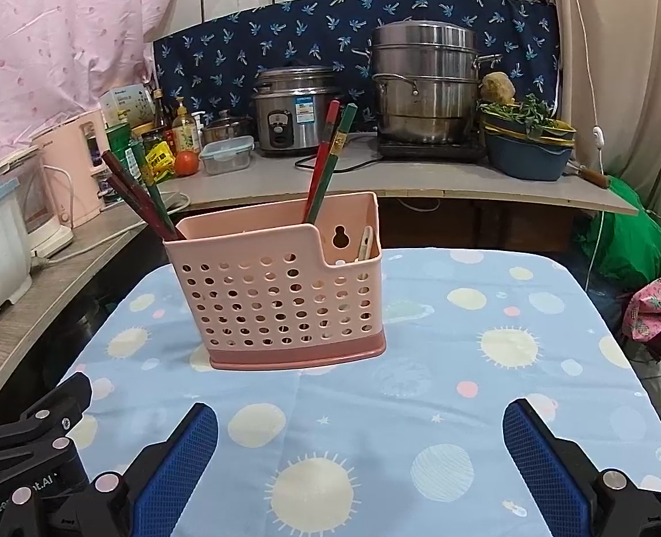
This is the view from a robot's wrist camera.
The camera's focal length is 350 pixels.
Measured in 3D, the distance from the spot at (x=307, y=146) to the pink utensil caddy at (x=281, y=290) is 30 inches.
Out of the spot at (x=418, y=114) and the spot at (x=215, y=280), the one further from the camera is the spot at (x=418, y=114).
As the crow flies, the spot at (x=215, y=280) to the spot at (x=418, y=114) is 28 inches.
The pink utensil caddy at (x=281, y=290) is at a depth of 12 inches.
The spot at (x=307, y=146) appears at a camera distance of 38 inches.
